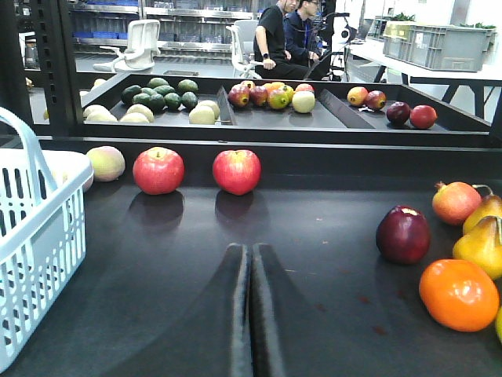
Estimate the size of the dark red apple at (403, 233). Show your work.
Physical size ≈ 8.4 cm
Edge pixels: (403, 206), (403, 263)
Apparent size = 263 − 206 = 57 px
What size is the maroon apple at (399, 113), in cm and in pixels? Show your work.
Physical size ≈ 7.0 cm
Edge pixels: (391, 105), (406, 120)
Apparent size = √((406 − 391)² + (120 − 105)²) = 21 px
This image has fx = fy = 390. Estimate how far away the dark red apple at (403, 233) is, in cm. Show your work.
Distance = focal length × physical size / apparent size = 390 × 8.4 / 57 = 57.5 cm
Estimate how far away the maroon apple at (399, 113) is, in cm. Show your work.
Distance = focal length × physical size / apparent size = 390 × 7.0 / 21 = 130.0 cm
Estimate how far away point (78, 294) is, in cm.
50.3
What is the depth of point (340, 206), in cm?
77.4
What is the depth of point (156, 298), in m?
0.502
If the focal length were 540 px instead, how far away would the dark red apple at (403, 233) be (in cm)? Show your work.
Distance = focal length × physical size / apparent size = 540 × 8.4 / 57 = 79.6 cm
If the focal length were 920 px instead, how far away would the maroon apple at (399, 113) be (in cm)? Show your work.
Distance = focal length × physical size / apparent size = 920 × 7.0 / 21 = 306.7 cm
